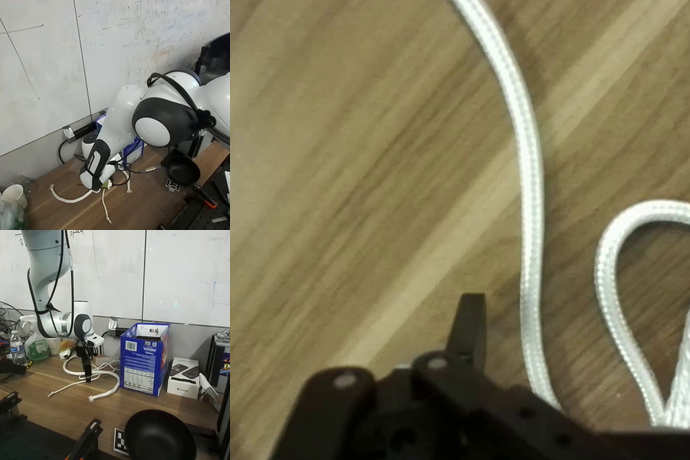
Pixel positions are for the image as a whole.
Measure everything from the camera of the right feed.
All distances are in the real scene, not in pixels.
point (666, 339) distance from point (387, 55)	12.1 cm
point (610, 211) distance to camera	15.1 cm
camera depth of point (666, 339)	16.1 cm
depth of point (350, 349)	17.7 cm
camera-to-point (495, 69) distance	14.4 cm
